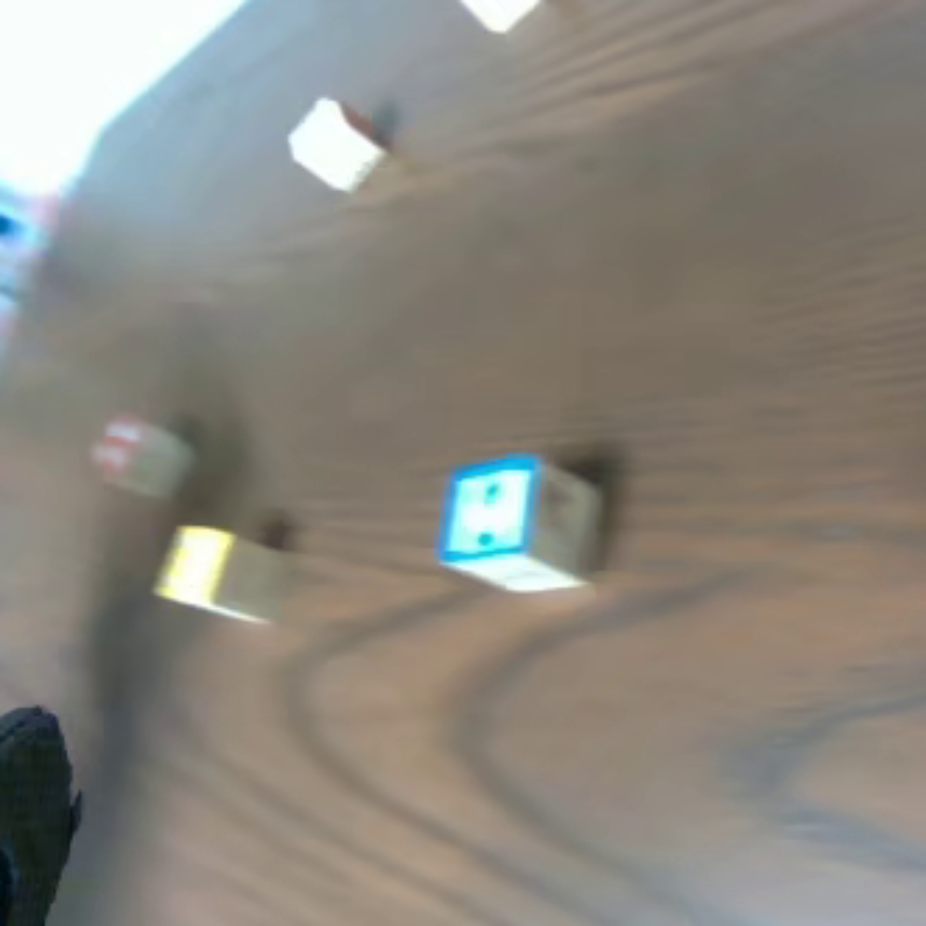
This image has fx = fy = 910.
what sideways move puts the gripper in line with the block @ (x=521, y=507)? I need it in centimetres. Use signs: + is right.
0.6

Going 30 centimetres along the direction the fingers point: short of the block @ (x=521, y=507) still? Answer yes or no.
no

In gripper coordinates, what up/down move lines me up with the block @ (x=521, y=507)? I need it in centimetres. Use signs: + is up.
-4.8

